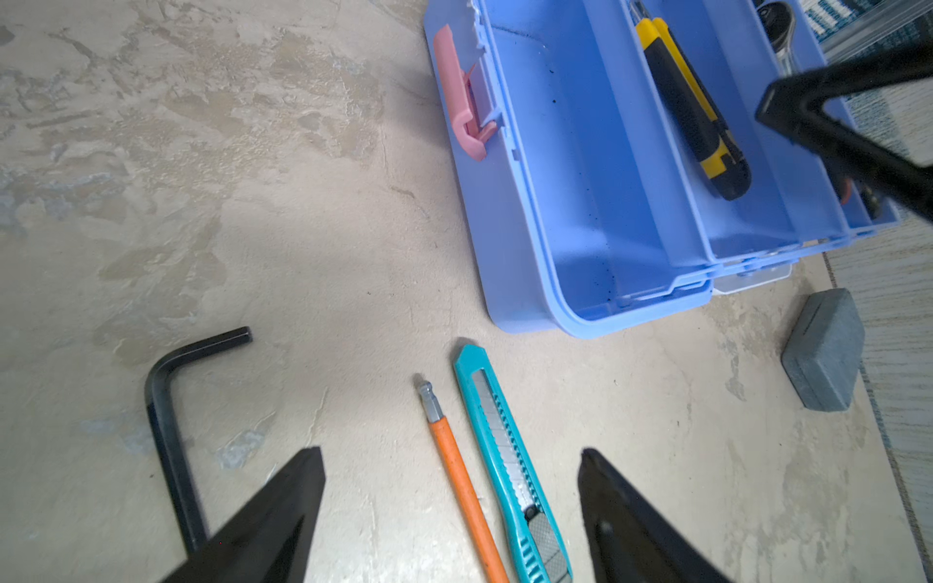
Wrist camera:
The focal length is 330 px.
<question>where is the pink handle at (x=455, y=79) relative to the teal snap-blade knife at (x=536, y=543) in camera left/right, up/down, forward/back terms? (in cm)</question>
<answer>4.8 to the left; 23.6 up; 2.7 back</answer>
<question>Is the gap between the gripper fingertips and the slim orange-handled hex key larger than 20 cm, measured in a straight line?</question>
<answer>no</answer>
